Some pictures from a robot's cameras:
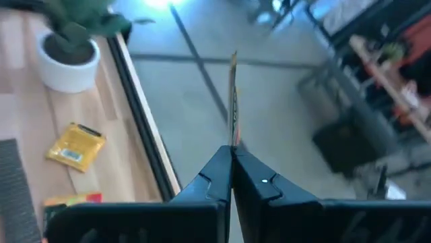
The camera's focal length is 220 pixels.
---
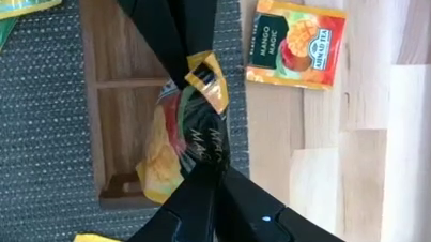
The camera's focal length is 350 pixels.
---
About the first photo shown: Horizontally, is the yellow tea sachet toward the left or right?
left
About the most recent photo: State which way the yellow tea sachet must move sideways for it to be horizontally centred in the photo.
left
